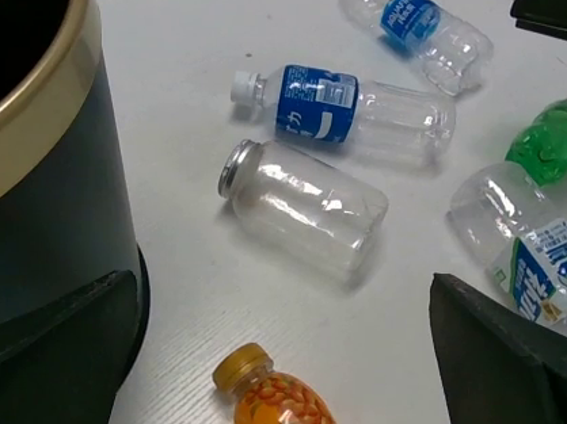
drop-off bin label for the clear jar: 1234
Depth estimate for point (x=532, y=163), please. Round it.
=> around 51cm
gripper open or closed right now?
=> open
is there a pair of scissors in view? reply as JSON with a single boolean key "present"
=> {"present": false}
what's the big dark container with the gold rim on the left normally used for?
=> holding trash
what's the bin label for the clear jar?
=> 1234
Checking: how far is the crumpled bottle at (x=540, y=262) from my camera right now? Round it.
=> around 41cm
